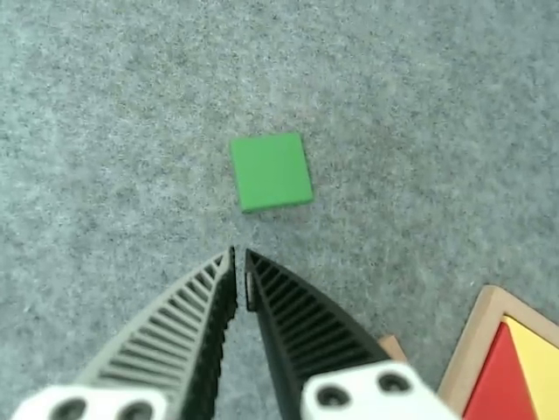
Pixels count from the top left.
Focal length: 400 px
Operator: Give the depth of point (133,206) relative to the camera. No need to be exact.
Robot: 0.17 meters
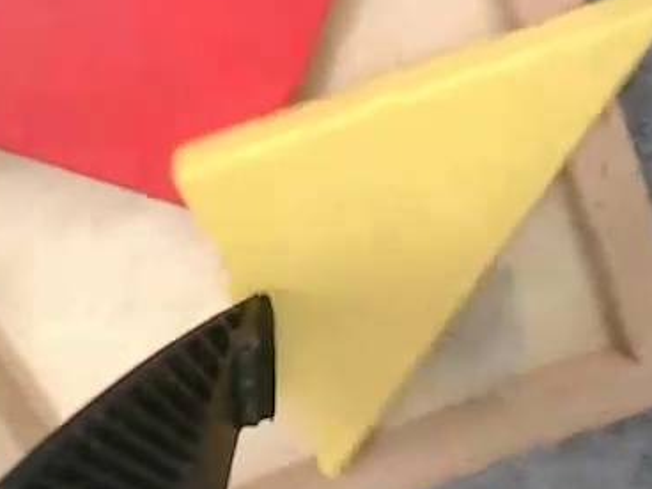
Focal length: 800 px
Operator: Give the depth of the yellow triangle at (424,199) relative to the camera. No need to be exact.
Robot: 0.12 meters
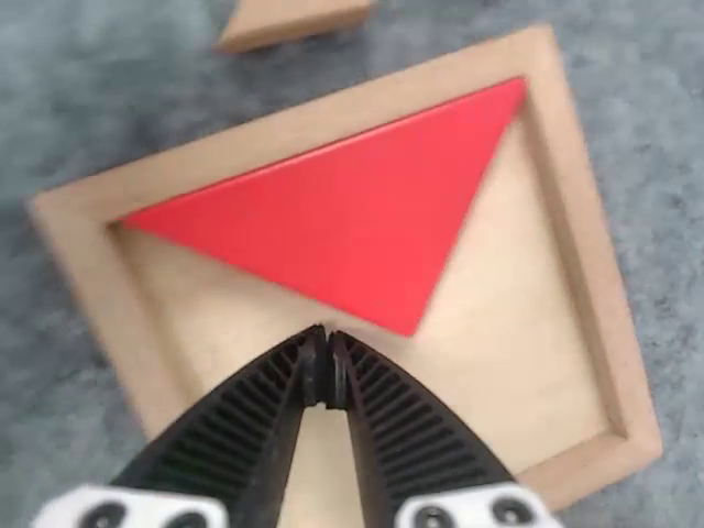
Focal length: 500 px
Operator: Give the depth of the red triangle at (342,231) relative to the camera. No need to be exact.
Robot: 0.12 meters
